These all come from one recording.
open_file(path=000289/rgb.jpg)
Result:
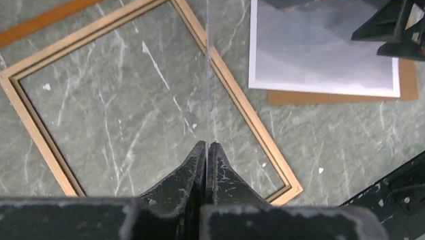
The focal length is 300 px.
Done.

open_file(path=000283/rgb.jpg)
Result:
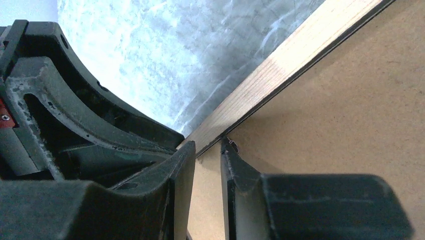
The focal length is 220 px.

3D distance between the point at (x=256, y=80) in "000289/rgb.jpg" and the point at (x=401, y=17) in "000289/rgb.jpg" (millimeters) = 243
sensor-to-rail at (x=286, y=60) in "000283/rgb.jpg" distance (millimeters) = 100
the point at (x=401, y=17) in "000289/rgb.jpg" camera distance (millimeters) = 373
